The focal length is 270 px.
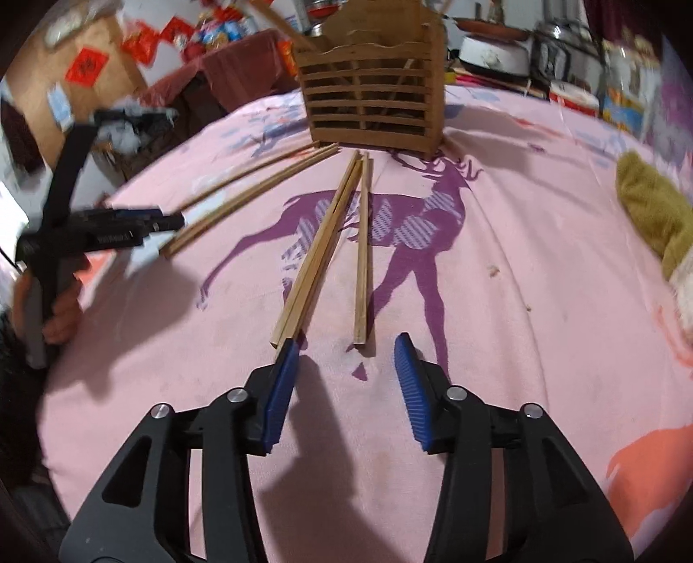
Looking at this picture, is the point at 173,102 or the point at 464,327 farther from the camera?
the point at 173,102

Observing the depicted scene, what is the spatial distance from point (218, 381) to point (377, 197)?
0.165 m

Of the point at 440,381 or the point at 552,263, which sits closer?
the point at 440,381

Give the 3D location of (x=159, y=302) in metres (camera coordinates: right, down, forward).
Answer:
(-0.140, 0.019, 0.163)

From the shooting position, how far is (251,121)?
43.6 cm

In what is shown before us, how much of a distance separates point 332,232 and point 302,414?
0.116 metres

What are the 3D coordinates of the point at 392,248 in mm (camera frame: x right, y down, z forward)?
(27, -17, 160)

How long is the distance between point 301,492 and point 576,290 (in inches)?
7.11

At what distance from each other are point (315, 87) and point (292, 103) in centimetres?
30.1

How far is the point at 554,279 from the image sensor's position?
0.124m

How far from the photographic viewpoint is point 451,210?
0.567ft

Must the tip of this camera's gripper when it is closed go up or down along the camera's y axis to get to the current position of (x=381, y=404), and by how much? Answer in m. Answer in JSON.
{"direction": "down", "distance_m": 0.018}

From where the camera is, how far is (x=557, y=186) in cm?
17.8

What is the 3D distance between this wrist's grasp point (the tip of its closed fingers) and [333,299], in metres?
0.030

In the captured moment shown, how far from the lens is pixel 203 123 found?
1830 mm

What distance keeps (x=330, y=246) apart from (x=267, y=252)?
0.143 feet

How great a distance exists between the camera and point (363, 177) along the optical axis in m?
0.215

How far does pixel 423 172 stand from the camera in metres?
0.213

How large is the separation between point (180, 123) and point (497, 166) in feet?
7.669

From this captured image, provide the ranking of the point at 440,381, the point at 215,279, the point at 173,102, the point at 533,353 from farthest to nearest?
the point at 173,102, the point at 215,279, the point at 533,353, the point at 440,381

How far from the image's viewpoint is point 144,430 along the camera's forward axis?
49mm

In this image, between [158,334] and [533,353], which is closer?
[533,353]

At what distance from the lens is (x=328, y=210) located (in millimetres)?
191

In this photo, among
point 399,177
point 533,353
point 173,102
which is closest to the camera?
point 533,353

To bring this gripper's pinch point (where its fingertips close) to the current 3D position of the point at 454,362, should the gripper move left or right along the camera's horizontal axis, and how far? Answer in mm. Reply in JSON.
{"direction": "right", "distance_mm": 48}

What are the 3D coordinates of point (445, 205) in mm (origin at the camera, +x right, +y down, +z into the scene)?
(70, -51, 177)

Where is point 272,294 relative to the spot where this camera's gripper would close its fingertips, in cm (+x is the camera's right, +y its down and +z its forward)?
(-4.5, -2.7, 2.3)
